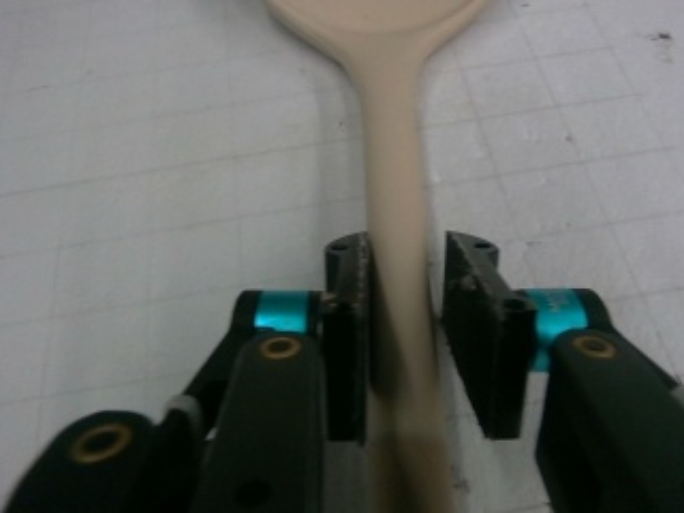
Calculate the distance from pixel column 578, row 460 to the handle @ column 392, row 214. approximately 59 mm
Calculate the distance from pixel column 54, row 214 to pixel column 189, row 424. approximately 97 mm
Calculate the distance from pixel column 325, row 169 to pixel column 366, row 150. approximately 16 mm
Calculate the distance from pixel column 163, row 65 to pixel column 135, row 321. approximately 87 mm
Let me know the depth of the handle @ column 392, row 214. approximately 102 mm
